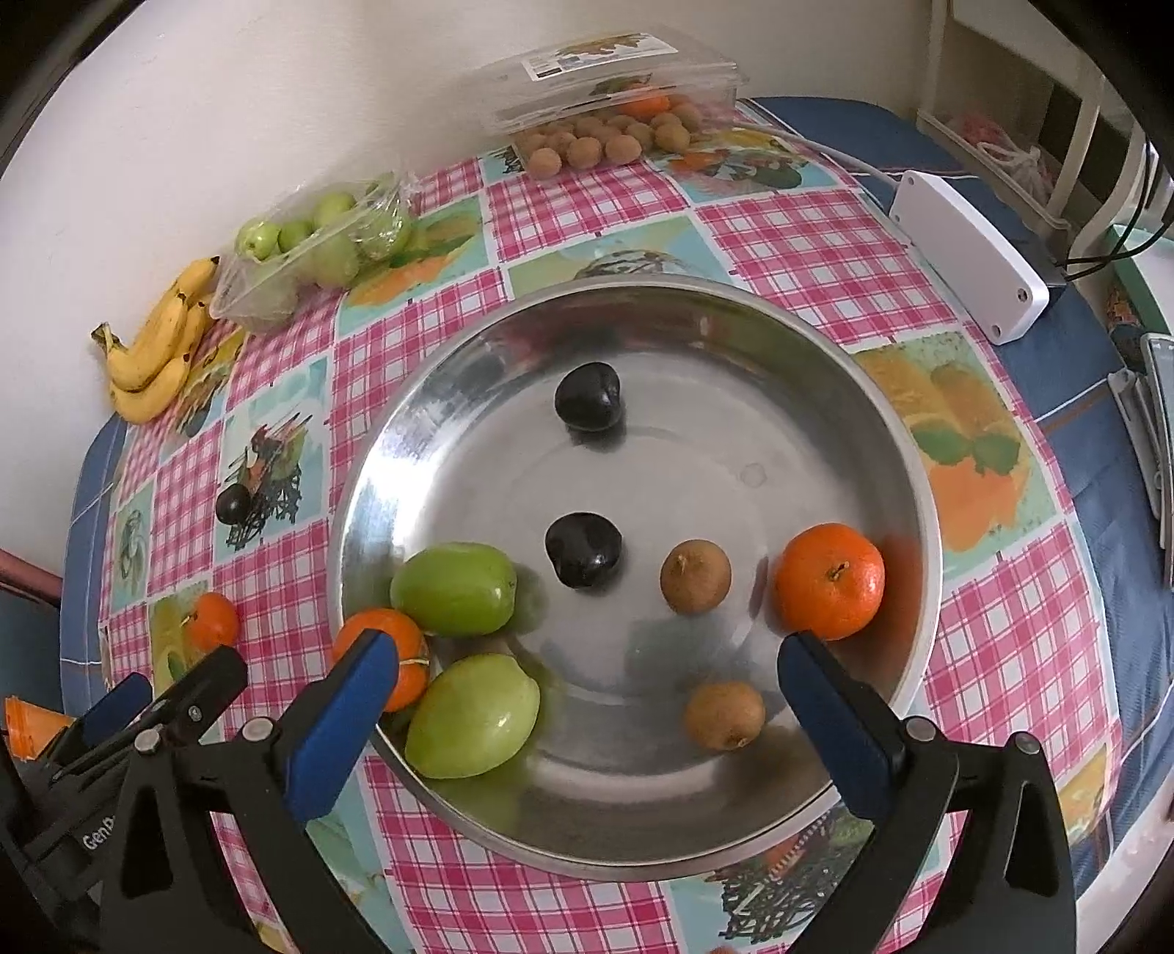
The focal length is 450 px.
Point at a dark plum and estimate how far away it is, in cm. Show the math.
Pixel: (585, 544)
Edge pixels: (570, 513), (600, 582)
Apparent size = sqrt((600 - 570)^2 + (582 - 513)^2) = 75 px
Real size ≈ 2.6 cm
Depth = focal length * real size / apparent size = 450 * 2.6 / 75 = 15.6 cm
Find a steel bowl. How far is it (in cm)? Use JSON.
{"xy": [752, 435], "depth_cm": 17.5}
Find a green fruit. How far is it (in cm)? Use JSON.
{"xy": [454, 588], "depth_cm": 15.0}
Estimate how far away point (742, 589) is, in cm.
15.9
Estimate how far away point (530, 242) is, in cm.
23.8
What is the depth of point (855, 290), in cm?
19.0
